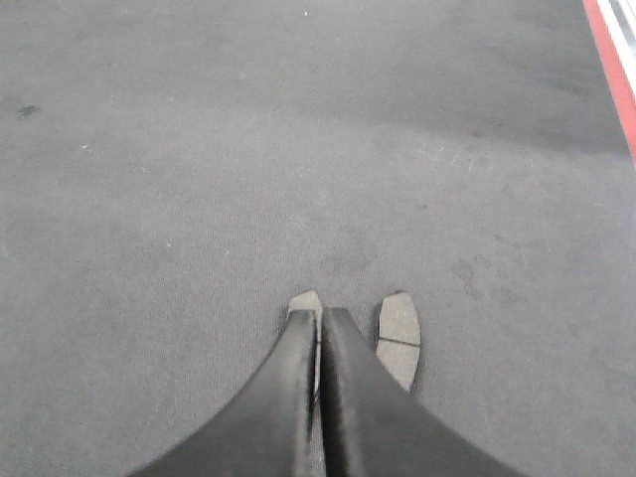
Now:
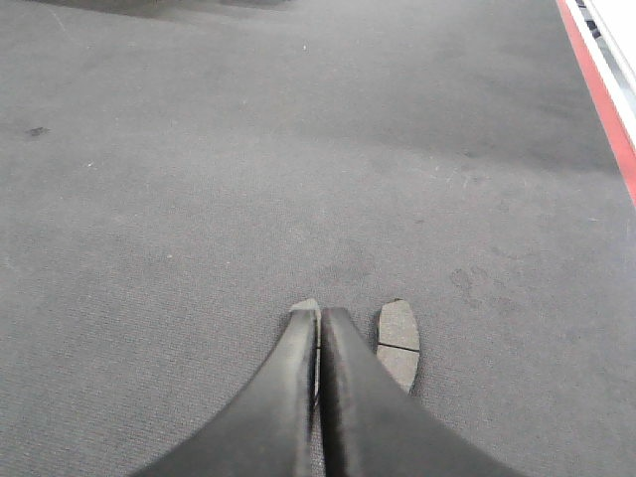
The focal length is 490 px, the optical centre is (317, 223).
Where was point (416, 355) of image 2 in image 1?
[417, 350]
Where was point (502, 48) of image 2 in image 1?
[512, 14]
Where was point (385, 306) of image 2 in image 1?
[386, 299]
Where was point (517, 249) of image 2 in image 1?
[521, 237]
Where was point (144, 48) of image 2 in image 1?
[138, 15]
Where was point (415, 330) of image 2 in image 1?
[416, 324]
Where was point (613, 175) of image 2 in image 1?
[622, 156]
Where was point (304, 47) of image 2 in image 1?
[305, 13]
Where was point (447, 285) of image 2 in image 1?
[449, 275]
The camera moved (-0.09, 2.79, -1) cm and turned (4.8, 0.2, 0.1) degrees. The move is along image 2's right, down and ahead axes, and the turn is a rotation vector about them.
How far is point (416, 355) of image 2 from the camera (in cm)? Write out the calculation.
Match in image 1: (417, 350)
Lens distortion: small
Corrected for the turn = (417, 350) rotated by (-4.8, -0.2, -0.1) degrees = (418, 395)
Shift in y = 395 - 355 = 40 px
Pixels from centre = 395 - 223 = 172 px
Depth = (focal length * move down - pixels from centre * move ahead) / shift = (490 * 2.79 - 172 * (-1)) / 40 = (1367.1 - (-172)) / 40 = 1539.1 / 40 = 38.5 cm
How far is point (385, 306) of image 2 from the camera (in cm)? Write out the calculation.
Match in image 1: (386, 299)
Lens distortion: small
Corrected for the turn = (386, 299) rotated by (-4.8, -0.2, -0.1) degrees = (386, 342)
Shift in y = 342 - 306 = 36 px
Pixels from centre = 342 - 223 = 119 px
Depth = (focal length * move down - pixels from centre * move ahead) / shift = (490 * 2.79 - 119 * (-1)) / 36 = (1367.1 - (-119)) / 36 = 1486.1 / 36 = 41.3 cm
